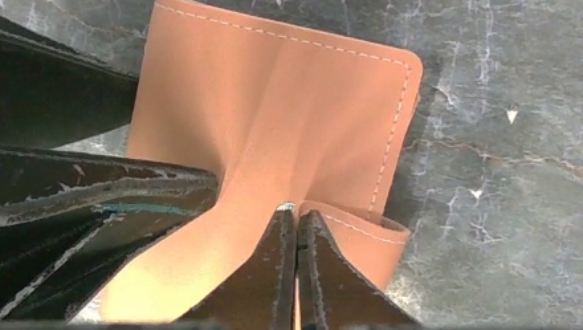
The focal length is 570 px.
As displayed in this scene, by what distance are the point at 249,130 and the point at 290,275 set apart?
65mm

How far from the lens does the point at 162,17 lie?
15.8 cm

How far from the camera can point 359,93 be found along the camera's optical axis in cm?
15.1

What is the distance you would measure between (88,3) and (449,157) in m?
0.118

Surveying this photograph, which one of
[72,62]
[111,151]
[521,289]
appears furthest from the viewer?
[111,151]

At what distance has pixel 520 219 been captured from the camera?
16.0 cm

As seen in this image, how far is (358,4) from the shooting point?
156mm

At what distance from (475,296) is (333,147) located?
2.48 inches

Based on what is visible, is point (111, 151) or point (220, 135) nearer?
point (220, 135)

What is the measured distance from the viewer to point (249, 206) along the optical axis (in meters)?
0.163

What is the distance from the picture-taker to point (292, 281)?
0.097 meters

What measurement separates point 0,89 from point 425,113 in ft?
0.358

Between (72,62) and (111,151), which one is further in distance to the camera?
(111,151)

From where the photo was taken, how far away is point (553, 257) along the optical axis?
0.525ft

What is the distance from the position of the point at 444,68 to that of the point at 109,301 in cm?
12.8

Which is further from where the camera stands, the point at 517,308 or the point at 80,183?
the point at 517,308

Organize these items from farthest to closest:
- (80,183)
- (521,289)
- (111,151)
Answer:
(111,151), (521,289), (80,183)

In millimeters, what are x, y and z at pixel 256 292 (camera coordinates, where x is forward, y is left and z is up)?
(92, 6, -20)

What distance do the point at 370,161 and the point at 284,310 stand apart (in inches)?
2.99

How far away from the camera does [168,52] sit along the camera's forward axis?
159mm

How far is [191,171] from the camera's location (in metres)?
0.148

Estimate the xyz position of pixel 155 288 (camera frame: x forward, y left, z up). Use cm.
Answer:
(17.9, 4.2, -3.8)

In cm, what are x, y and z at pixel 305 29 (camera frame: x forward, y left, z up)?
(15.4, -0.4, 3.7)
